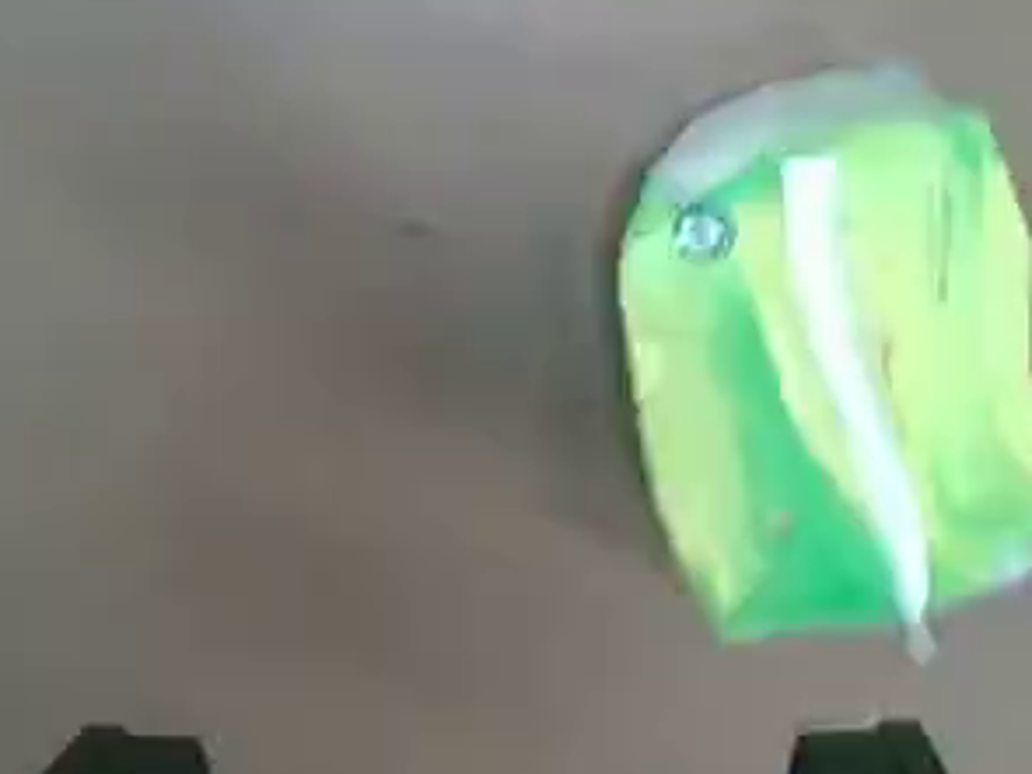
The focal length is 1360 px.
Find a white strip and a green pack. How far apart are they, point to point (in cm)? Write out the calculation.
White strip: at (806, 176), depth ≈ 33.5 cm
Green pack: at (830, 278), depth ≈ 34.3 cm
Gap in the image plane ≈ 2.6 cm
Depth gap = 34.3 - 33.5 = 0.8 cm
Total distance = sqrt(gap in the image plane^2 + depth gap^2) = sqrt(2.6^2 + 0.8^2) = 2.7 cm
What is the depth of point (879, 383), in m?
0.353
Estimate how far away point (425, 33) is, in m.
0.363
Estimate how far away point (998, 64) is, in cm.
39.0
